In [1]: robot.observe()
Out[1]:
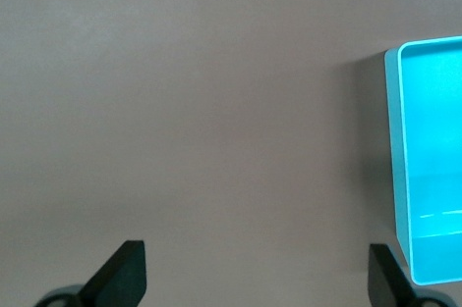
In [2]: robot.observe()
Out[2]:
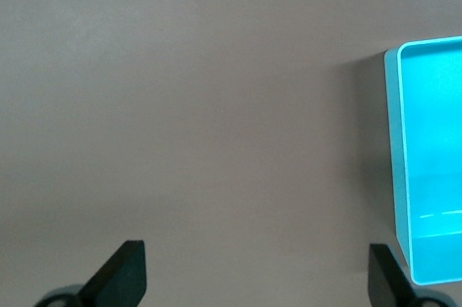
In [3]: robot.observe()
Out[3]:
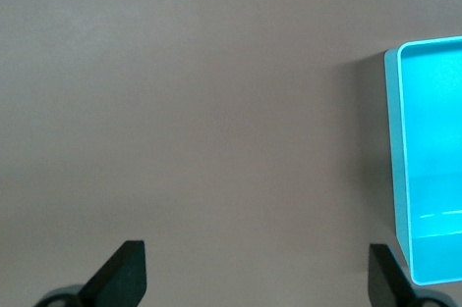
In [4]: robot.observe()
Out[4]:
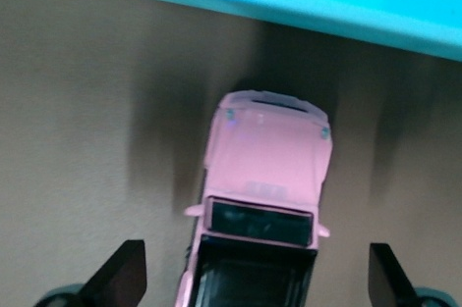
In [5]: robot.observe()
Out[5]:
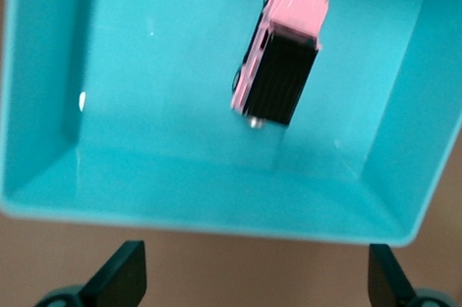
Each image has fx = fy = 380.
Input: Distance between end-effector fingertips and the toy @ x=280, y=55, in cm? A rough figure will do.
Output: About 17 centimetres.
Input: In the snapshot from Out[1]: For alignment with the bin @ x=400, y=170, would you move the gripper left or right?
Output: My answer: right.
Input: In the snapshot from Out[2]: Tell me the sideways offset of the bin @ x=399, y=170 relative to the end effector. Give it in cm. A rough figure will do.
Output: Estimate: 17 centimetres to the right.
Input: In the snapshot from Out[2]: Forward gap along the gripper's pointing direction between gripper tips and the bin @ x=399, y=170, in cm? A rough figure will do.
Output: The bin @ x=399, y=170 is 36 centimetres ahead.
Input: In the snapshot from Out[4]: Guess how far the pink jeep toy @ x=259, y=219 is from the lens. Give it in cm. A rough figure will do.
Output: Roughly 14 centimetres from the viewpoint.
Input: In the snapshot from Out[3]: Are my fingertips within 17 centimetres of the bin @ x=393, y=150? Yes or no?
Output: No.
